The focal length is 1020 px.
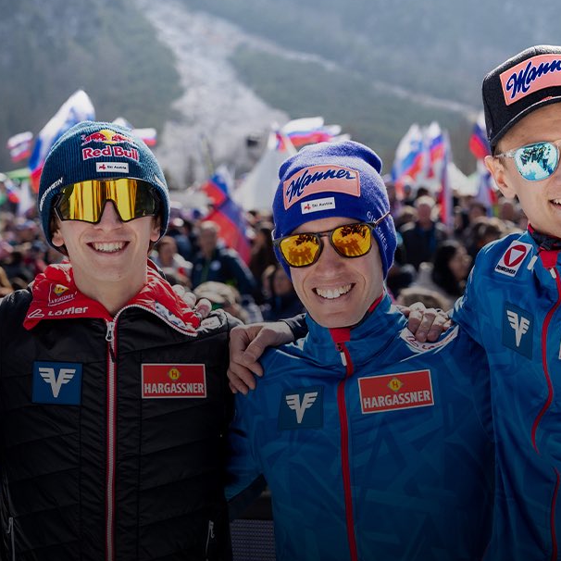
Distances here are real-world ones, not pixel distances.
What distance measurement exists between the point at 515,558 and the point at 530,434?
1.08 ft

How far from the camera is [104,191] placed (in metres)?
2.87

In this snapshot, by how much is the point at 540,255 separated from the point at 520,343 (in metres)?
0.24

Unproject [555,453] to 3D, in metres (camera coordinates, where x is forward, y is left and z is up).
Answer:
(2.58, -0.68, -0.43)

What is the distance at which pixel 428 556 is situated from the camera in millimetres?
2731

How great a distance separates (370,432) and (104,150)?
1085mm

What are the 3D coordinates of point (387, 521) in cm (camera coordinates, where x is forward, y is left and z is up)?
(272, -28, -64)

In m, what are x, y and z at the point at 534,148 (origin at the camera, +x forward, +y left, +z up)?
(2.70, -0.65, 0.34)

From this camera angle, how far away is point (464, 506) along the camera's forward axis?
9.12 ft

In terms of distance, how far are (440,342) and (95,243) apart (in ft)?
3.30

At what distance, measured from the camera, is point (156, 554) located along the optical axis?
2.71m

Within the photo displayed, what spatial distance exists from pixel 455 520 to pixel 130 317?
1.04 meters

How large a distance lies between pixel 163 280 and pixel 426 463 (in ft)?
3.04

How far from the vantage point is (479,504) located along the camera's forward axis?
2821mm

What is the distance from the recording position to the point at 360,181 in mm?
2938

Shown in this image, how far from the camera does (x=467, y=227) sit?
512 inches

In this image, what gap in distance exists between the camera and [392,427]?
9.06 feet

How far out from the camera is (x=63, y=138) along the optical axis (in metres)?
2.92
